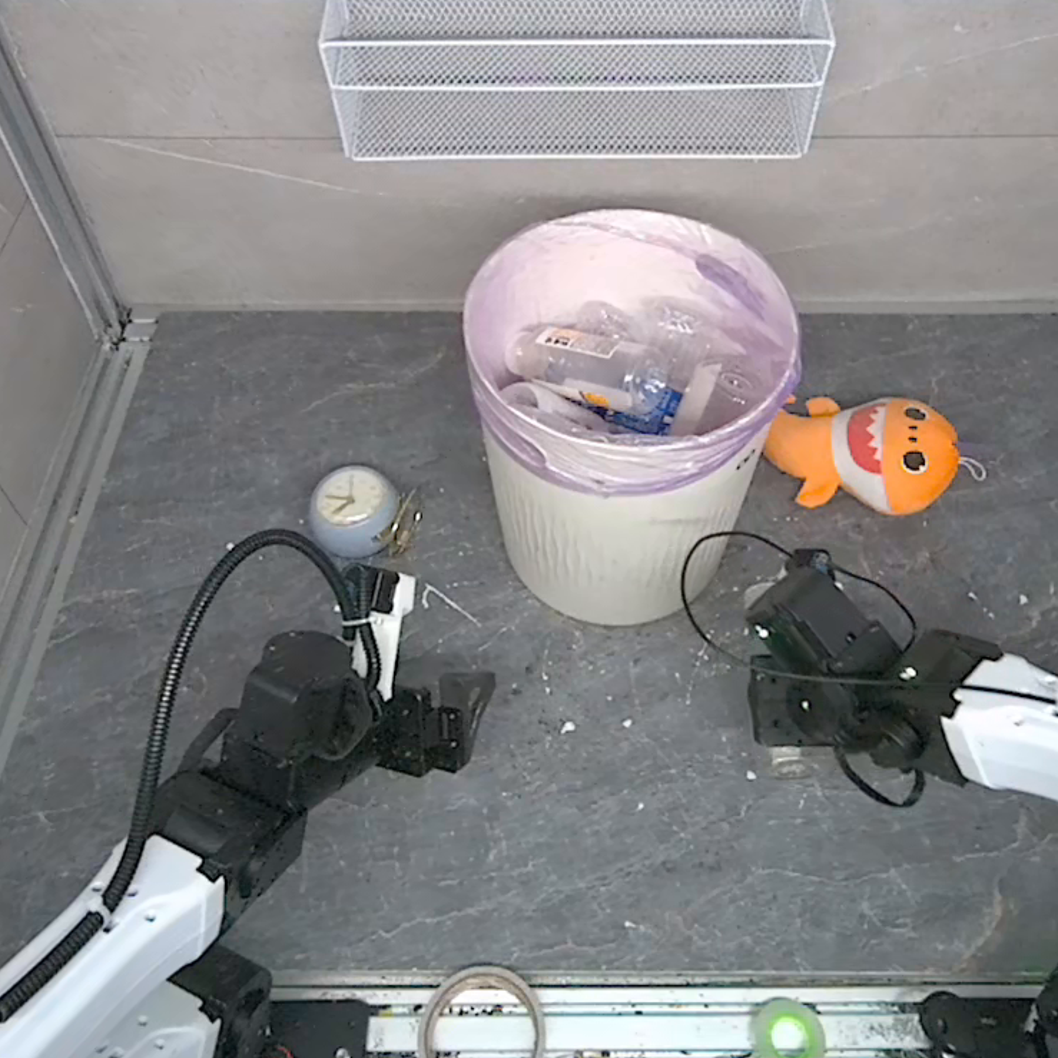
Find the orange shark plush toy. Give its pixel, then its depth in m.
(888, 457), 0.999 m
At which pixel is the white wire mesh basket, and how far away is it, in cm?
(473, 78), 95.2 cm
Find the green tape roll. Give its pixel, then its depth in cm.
(789, 1040), 76.6 cm
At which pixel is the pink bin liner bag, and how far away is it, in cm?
(612, 352), 84.9 cm
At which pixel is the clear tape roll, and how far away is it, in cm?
(481, 1044), 77.0 cm
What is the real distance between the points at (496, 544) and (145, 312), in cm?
55.5
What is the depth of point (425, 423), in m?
1.125
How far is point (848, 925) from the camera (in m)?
0.811
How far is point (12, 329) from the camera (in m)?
1.067
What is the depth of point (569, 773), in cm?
89.0
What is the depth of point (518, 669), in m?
0.949
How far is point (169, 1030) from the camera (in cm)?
61.2
